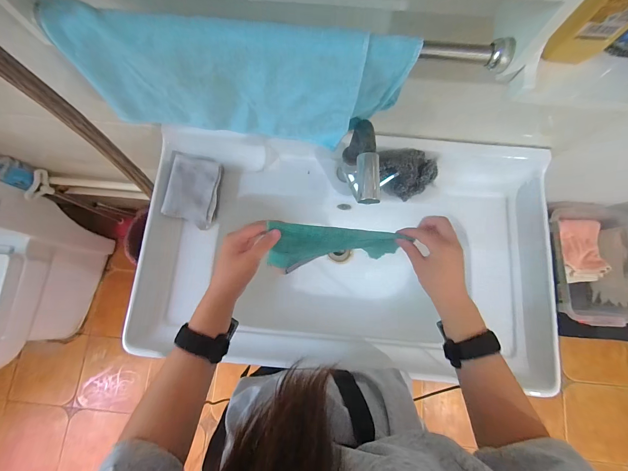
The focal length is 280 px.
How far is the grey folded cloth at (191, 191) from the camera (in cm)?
60.2
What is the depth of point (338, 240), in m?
0.44
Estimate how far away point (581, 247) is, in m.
0.83
